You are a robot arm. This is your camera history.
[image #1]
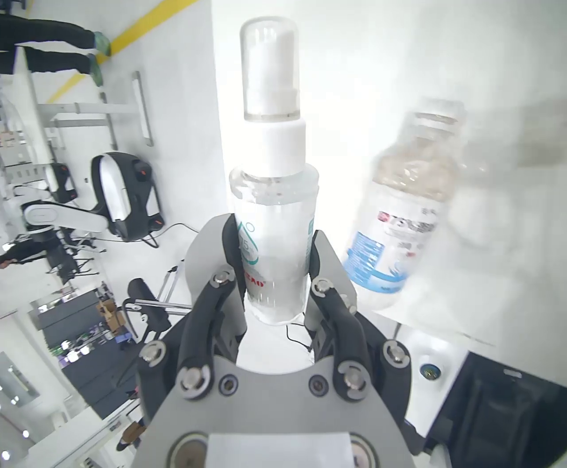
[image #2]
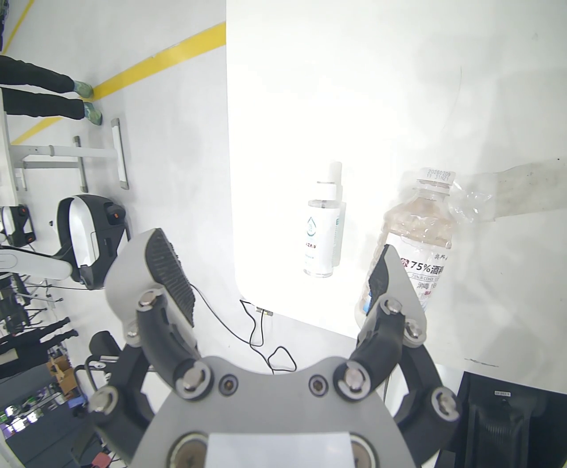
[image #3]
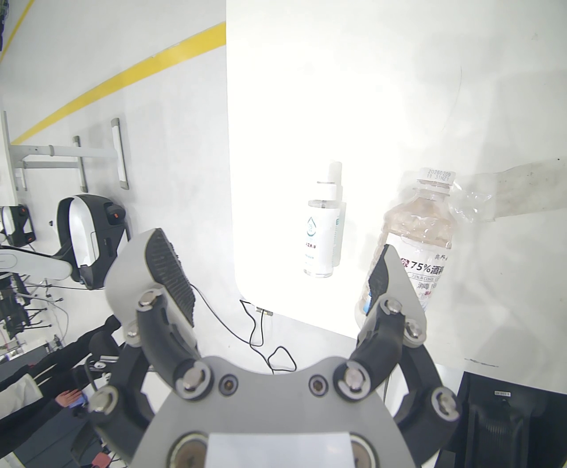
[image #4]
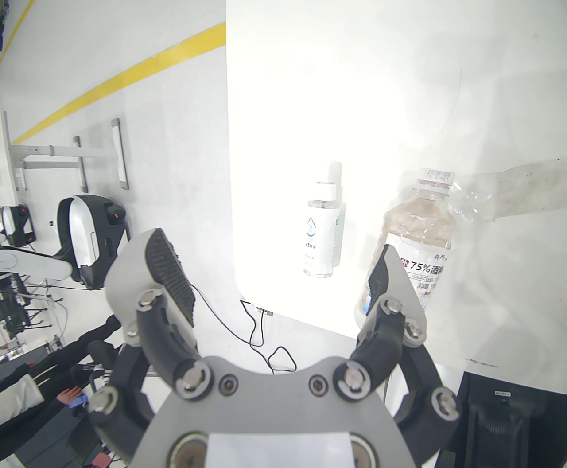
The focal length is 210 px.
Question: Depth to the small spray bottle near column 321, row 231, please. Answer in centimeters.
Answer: 25.1

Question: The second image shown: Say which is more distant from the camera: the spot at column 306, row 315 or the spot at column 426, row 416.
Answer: spot at column 306, row 315

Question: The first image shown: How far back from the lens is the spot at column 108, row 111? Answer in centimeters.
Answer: 129.6

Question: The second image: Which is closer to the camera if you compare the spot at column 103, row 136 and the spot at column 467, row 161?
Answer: spot at column 467, row 161

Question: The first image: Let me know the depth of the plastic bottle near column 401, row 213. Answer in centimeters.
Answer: 15.8

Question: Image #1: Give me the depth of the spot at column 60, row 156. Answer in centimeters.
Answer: 327.7

